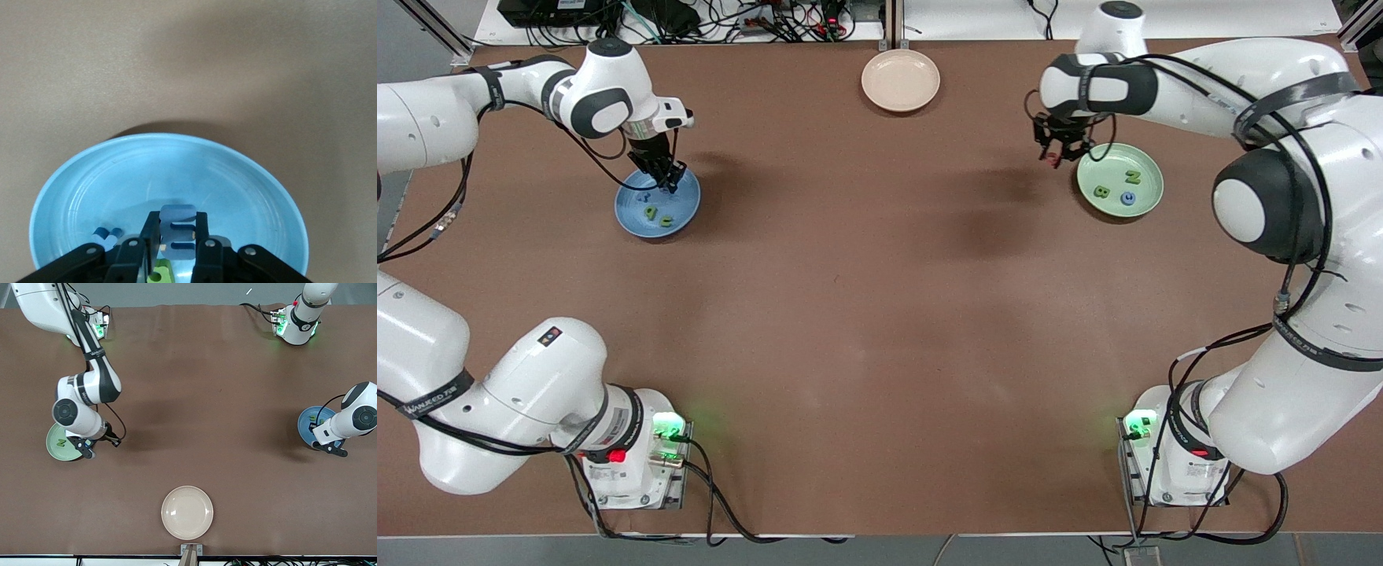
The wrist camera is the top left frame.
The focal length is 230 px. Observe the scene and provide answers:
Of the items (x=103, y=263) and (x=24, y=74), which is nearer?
(x=103, y=263)

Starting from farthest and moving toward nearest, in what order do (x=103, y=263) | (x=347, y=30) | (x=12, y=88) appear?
(x=12, y=88) > (x=347, y=30) > (x=103, y=263)

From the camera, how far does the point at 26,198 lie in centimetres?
18.9

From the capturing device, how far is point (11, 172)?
181 mm

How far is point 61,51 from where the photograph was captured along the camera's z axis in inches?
5.89

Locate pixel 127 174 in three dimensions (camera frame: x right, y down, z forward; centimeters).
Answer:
(-4.5, 2.4, 17.0)

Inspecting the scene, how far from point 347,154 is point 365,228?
2.69 inches

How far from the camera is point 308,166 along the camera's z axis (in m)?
0.17

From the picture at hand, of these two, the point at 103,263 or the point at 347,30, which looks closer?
the point at 103,263

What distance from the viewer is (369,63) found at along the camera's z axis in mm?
141

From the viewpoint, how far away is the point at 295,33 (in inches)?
5.43

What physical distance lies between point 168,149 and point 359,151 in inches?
5.21

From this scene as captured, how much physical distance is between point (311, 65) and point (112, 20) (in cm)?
12.5

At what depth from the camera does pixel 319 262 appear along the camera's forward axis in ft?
0.63

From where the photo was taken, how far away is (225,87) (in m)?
0.15

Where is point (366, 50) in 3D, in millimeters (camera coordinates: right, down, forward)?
(107, -55, 138)

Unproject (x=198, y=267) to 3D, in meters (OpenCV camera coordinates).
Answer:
(0.004, 0.050, 0.091)

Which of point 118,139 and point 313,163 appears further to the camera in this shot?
point 313,163

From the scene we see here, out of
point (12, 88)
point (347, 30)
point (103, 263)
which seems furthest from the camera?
point (12, 88)

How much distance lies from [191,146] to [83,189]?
0.292 ft

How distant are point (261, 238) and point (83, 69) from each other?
0.582 ft

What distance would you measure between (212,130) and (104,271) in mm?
102

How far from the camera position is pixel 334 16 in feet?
0.44
